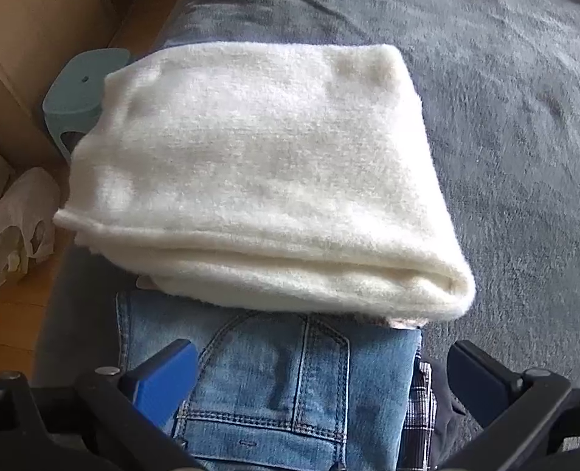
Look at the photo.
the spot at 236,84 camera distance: 35.9 centimeters
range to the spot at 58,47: 118.4 centimeters
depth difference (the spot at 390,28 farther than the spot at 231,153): 28.6 centimeters
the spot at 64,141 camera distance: 115.1 centimeters
